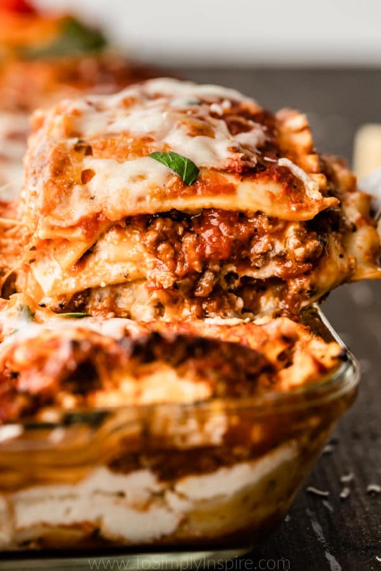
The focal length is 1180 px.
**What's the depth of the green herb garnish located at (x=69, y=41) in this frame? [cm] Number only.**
50

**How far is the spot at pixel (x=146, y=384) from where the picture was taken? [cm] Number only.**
16

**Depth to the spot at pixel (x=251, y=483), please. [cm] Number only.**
16

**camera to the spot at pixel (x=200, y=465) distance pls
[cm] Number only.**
16

